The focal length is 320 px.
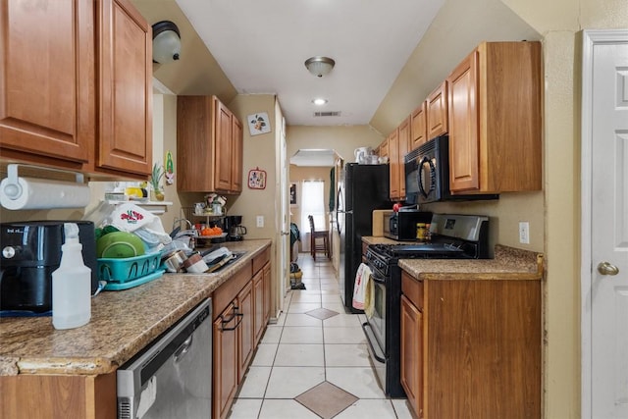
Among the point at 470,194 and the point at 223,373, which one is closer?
the point at 223,373

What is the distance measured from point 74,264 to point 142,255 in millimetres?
496

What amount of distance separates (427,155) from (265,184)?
176 cm

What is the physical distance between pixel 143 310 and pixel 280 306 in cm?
267

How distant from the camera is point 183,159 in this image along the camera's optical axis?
2.65 m

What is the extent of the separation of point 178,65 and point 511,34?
7.10ft

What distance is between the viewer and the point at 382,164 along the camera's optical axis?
12.1ft

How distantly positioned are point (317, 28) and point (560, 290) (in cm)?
215

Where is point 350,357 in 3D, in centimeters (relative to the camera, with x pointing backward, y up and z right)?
(-257, -120, 30)

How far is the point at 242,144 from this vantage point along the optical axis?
342 centimetres

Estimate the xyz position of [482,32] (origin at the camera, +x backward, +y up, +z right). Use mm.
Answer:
(-1873, 1042, 992)

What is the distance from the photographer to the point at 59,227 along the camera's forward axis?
989mm

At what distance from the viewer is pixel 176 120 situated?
2.65m

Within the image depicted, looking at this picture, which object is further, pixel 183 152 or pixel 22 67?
pixel 183 152

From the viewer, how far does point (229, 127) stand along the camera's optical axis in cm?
299

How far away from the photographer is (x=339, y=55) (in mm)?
2619

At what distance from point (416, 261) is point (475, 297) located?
0.40 m

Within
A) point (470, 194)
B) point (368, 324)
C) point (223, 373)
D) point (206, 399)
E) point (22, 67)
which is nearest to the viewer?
point (22, 67)

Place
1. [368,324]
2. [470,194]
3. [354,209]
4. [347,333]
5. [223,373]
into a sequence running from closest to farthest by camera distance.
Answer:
[223,373] < [470,194] < [368,324] < [347,333] < [354,209]

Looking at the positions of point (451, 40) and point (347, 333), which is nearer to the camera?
point (451, 40)

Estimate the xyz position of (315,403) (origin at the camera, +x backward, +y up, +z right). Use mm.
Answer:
(-1977, -1209, 9)

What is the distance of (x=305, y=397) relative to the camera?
2035mm

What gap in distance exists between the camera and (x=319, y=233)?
301 inches
